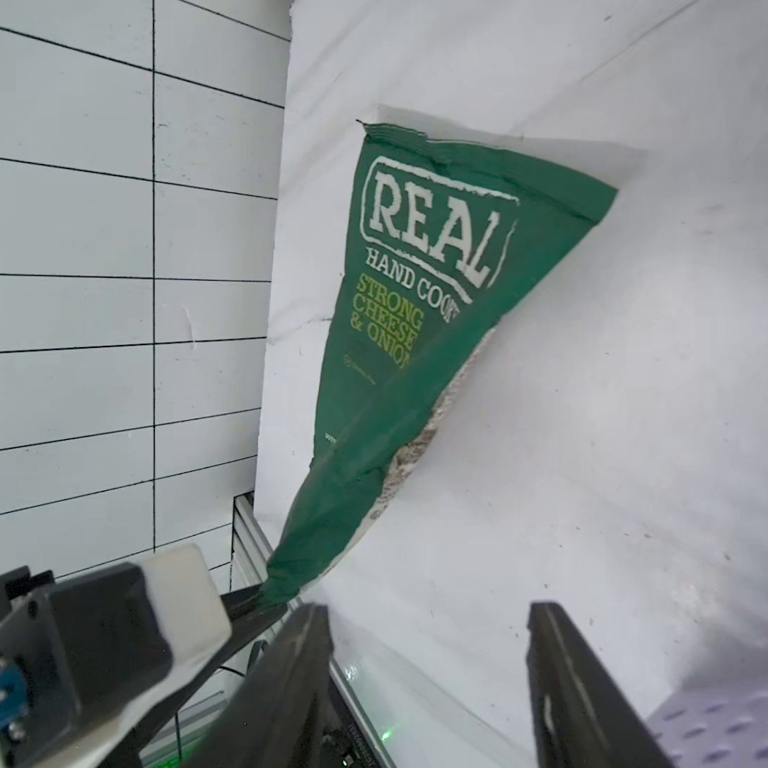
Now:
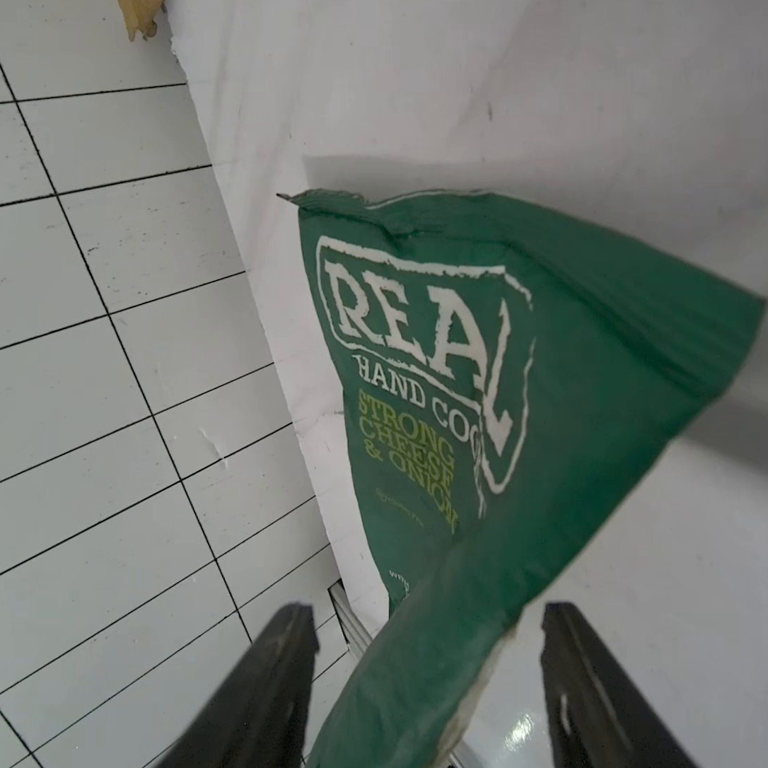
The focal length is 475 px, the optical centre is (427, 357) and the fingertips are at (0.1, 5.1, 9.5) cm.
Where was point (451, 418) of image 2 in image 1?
[430, 292]
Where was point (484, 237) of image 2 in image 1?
[494, 174]
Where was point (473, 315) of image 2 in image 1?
[471, 220]
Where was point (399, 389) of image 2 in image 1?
[396, 274]
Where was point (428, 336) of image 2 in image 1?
[435, 232]
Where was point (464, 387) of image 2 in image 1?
[448, 268]
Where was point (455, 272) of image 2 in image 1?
[470, 190]
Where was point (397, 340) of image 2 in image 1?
[409, 236]
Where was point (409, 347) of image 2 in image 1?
[416, 241]
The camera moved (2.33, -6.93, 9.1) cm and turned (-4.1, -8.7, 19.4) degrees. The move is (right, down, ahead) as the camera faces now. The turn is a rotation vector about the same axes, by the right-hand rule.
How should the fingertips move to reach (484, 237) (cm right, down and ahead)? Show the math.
Match in image 1: (494, 174)
Lens distortion: small, but non-square pixels can throw off triangulation
Depth ≈ 12.1 cm
Right of the camera ≈ 1.4 cm
Down from the camera ≈ -2.8 cm
Offset = (right, down, depth) − fingertips = (1.4, -2.8, 12.1) − (0.1, 5.1, 9.5) = (1.3, -7.9, 2.6) cm
Is that point where the fingertips would close? no
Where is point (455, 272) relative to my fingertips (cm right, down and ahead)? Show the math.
Match in image 1: (470, 190)
Lens distortion: small, but non-square pixels can throw off triangulation
Depth ≈ 13.1 cm
Right of the camera = (x − centre x) × depth ÷ focal length = (455 − 427) × 13.1 ÷ 475 = 0.8 cm
Down from the camera = (y − centre y) × depth ÷ focal length = (272 − 357) × 13.1 ÷ 475 = -2.3 cm
Offset = (right, down, depth) − fingertips = (0.8, -2.3, 13.1) − (0.1, 5.1, 9.5) = (0.7, -7.4, 3.6) cm
Is that point where the fingertips would close? no
